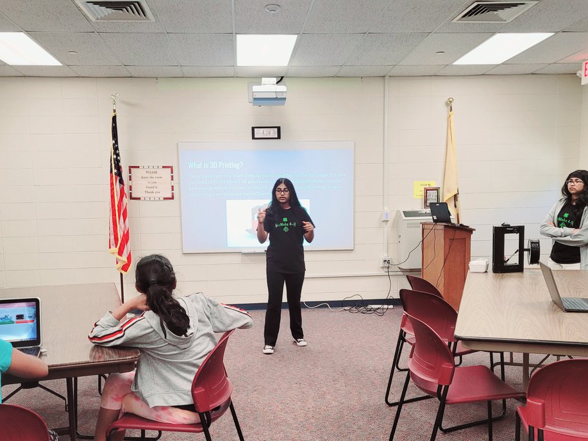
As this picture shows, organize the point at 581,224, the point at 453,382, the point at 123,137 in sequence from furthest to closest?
the point at 123,137 > the point at 581,224 > the point at 453,382

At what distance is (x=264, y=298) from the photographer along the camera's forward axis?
4.83m

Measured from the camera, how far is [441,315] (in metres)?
2.36

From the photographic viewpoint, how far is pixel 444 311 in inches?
92.0

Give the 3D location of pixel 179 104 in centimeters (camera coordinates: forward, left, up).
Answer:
(456, 133, 134)

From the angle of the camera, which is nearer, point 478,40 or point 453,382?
point 453,382

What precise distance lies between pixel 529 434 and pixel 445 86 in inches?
170

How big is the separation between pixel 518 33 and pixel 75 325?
4.17 m

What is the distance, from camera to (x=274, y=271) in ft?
11.3

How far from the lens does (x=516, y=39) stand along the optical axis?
12.5ft

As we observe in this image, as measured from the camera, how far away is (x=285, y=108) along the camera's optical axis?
4691 millimetres

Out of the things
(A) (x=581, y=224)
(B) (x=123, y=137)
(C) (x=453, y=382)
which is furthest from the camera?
(B) (x=123, y=137)

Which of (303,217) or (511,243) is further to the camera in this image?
(511,243)

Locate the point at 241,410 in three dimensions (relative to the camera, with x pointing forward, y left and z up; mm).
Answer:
(2519, 336, -1205)

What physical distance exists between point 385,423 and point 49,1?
11.6ft

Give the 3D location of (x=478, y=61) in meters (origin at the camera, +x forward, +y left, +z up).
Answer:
(4.36, -1.96, 1.71)

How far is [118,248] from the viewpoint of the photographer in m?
4.24

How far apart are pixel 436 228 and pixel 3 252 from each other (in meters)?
4.82

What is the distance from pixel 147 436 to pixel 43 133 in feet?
12.0

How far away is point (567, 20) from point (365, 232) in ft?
8.93

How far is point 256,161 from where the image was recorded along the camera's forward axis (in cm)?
468

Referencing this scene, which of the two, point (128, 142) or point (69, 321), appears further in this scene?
point (128, 142)

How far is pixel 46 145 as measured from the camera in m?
4.40
